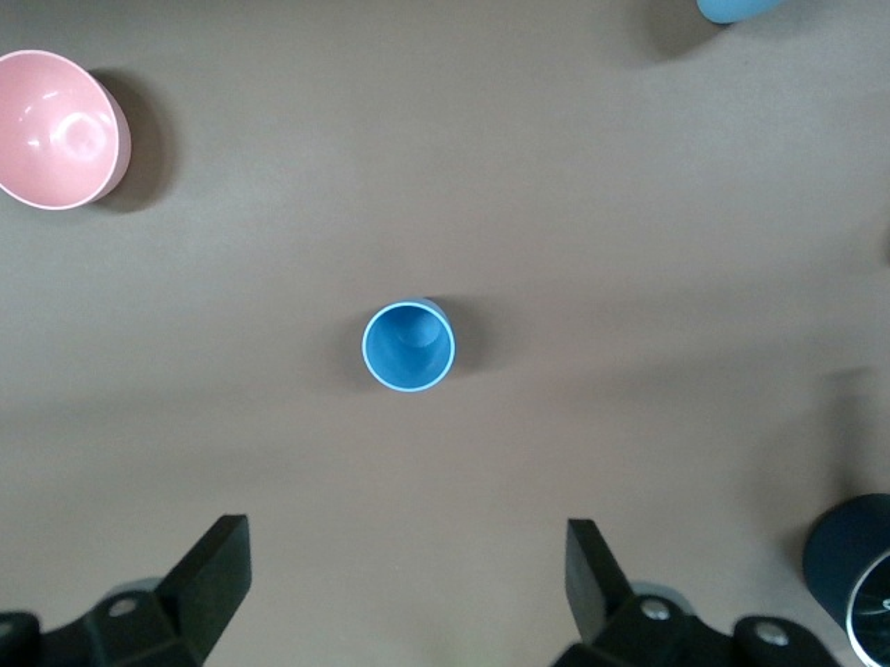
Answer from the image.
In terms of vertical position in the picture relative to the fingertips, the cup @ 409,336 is further up.
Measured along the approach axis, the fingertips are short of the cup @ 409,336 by 0.41 metres.
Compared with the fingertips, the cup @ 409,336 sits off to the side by 0.03 metres to the left.
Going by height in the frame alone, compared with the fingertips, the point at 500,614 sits lower.
